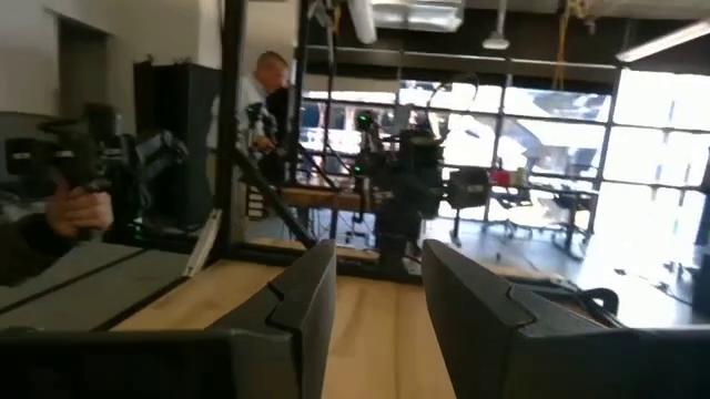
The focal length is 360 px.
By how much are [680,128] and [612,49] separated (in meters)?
1.193

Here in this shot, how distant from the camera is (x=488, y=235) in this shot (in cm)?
460.3

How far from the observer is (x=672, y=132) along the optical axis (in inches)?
162.31

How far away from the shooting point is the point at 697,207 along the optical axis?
3966 millimetres

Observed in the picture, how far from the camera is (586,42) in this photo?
4.143 m

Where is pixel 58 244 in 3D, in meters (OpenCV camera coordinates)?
(-0.444, 0.071, 0.540)

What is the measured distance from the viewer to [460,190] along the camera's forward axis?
529mm

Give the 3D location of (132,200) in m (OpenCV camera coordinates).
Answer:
(-0.488, 0.005, 0.797)

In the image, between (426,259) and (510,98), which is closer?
(426,259)

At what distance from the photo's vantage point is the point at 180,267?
27.66 inches

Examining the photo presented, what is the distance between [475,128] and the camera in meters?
4.567

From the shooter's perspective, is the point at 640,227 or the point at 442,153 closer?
the point at 442,153

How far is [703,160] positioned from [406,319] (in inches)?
208.48

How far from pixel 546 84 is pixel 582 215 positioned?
1.666 metres

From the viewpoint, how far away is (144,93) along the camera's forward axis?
11.795 feet

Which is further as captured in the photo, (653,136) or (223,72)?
(653,136)

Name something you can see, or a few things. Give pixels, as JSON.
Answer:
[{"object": "person", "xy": [266, 89]}]

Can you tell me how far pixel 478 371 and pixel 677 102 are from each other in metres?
5.568
